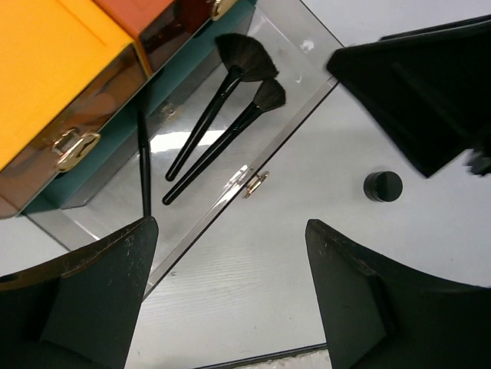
If a cloth were dragged sideways across the view toward the left, which would be the final one it met, the thin brush at (145, 165) or the fan brush at (229, 72)? The thin brush.
Which edge of the photo, left or right, is the thin brush at (145, 165) farther from? Right.
